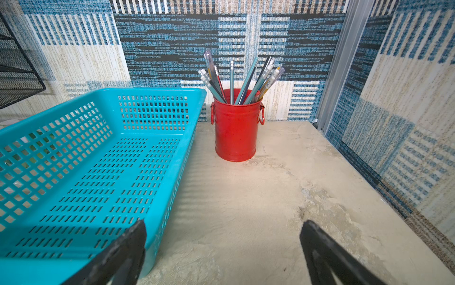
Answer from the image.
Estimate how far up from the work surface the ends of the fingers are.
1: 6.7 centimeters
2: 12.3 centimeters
2
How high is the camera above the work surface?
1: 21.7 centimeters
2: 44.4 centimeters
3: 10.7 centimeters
1
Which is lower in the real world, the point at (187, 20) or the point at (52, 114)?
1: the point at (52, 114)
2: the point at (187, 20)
1
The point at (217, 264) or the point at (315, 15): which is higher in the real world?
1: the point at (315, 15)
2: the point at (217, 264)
1
